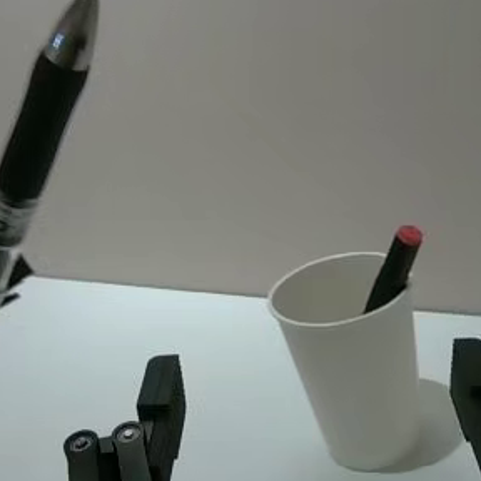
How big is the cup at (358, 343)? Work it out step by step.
True size ~ 12.7 cm
Edge pixels: (324, 260), (404, 453)
Apparent size = sqrt((404 - 324)**2 + (453 - 260)**2) = 209 px
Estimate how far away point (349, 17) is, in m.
0.495
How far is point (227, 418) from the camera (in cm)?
48.2
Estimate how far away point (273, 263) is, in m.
0.630
